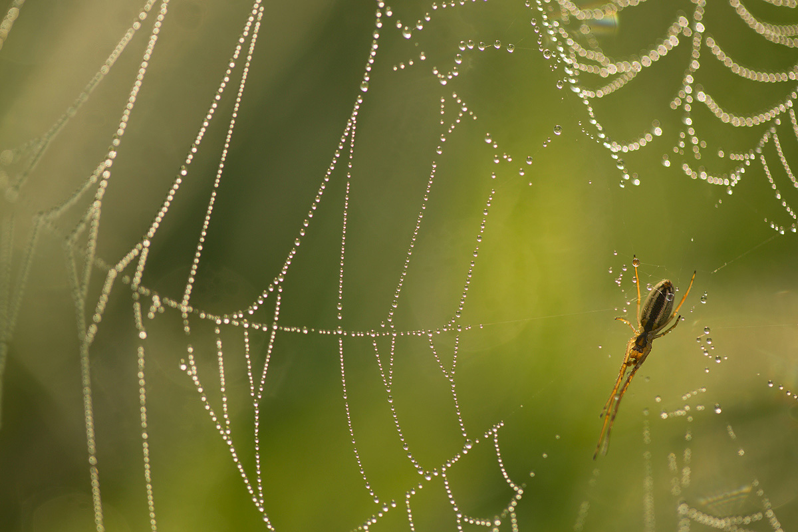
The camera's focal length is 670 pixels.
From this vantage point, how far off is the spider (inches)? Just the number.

1.9

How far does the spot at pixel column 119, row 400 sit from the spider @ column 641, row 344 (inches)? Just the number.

1.6

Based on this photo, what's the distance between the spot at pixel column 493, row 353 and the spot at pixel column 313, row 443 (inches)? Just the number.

0.7

